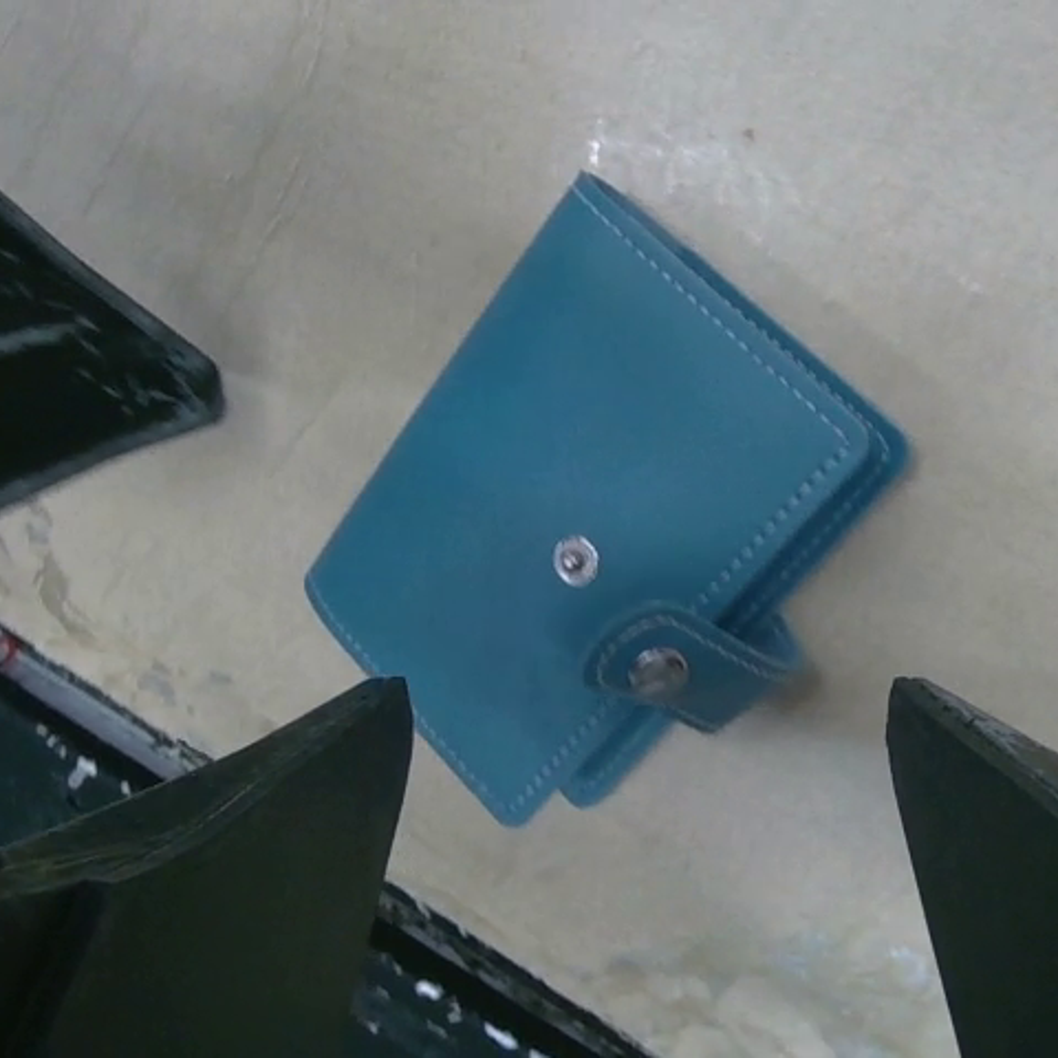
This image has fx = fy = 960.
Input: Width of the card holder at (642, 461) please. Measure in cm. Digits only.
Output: 8.6
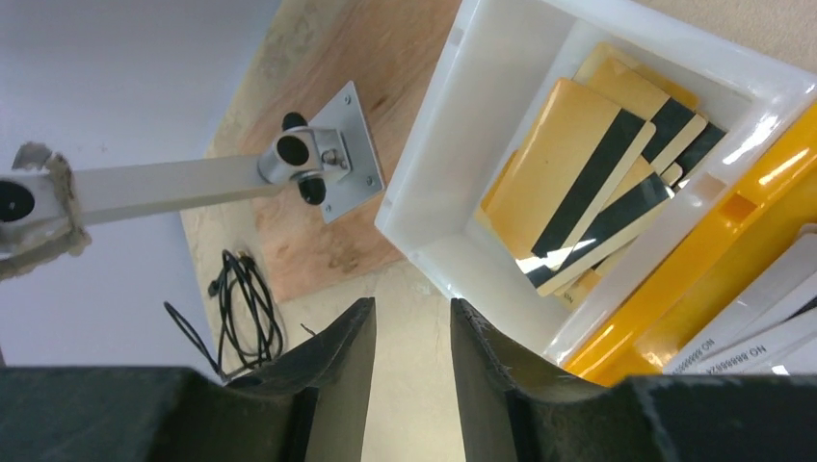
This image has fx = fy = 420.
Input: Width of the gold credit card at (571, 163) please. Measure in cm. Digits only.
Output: 5.3
